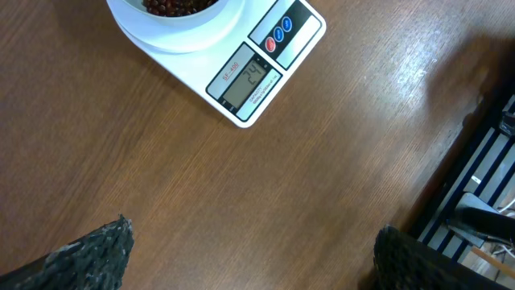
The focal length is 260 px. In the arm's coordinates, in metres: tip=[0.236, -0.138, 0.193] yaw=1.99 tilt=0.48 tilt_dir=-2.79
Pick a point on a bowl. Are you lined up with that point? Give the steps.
Bowl: at (188, 21)
Going straight down, the gripper lands at: (250, 179)
Offset right in the image ≈ -0.056 m
Offset up in the image ≈ 0.147 m
Image right, in the arm's axes = (cos(yaw), sin(yaw)) = (cos(1.99), sin(1.99)) = (-0.407, 0.913)
Image up, in the arm's axes = (-sin(yaw), cos(yaw)) = (-0.913, -0.407)
Move = offset right × image right + offset up × image up = -0.056 × (-0.407, 0.913) + 0.147 × (-0.913, -0.407) = (-0.111, -0.111) m
Target = tip + move = (0.236, -0.138) + (-0.111, -0.111) = (0.125, -0.249) m
Length of the move = √((-0.111)² + (-0.111)²) = 0.157 m
Lined up (within 0.02 m)? 0.157 ≥ 0.02, so no
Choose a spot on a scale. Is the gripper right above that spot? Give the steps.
Scale: at (235, 57)
Going straight down, the gripper lands at: (250, 179)
Offset right in the image ≈ -0.017 m
Offset up in the image ≈ 0.131 m
Image right, in the arm's axes = (cos(yaw), sin(yaw)) = (cos(1.99), sin(1.99)) = (-0.407, 0.913)
Image up, in the arm's axes = (-sin(yaw), cos(yaw)) = (-0.913, -0.407)
Move = offset right × image right + offset up × image up = -0.017 × (-0.407, 0.913) + 0.131 × (-0.913, -0.407) = (-0.113, -0.069) m
Target = tip + move = (0.236, -0.138) + (-0.113, -0.069) = (0.123, -0.207) m
Length of the move = √((-0.113)² + (-0.069)²) = 0.132 m
Lined up (within 0.02 m)? 0.132 ≥ 0.02, so no
